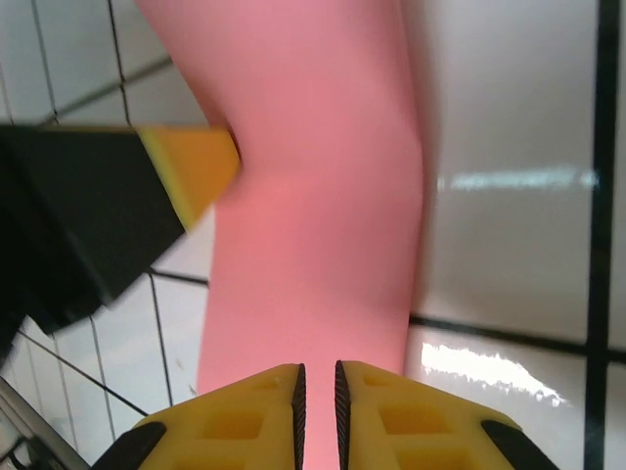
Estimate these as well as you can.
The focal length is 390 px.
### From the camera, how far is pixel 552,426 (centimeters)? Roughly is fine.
10 centimetres

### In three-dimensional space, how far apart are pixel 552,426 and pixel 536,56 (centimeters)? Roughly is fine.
9 centimetres

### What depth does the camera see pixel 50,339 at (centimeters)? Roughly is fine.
36 centimetres

